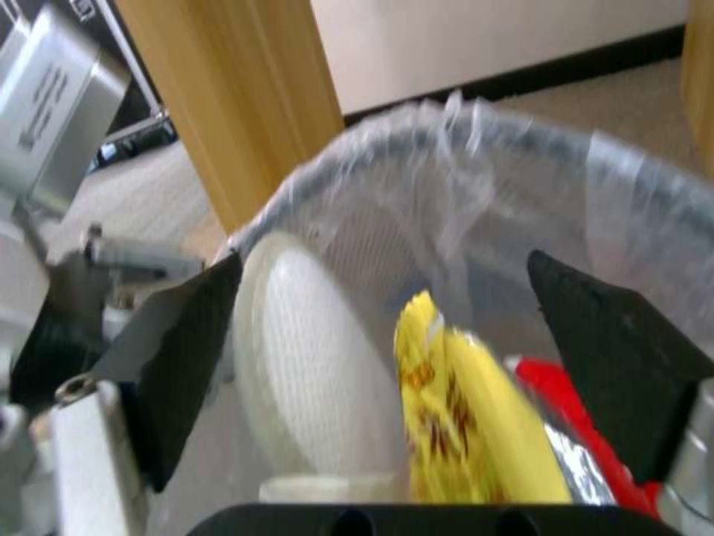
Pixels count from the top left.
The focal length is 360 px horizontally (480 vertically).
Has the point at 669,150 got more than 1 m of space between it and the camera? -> nope
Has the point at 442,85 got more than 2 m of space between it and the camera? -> nope
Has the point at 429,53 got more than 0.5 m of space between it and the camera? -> yep
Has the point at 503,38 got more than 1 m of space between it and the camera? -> nope
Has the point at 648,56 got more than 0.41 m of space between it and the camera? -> yep
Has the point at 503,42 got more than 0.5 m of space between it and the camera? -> yep
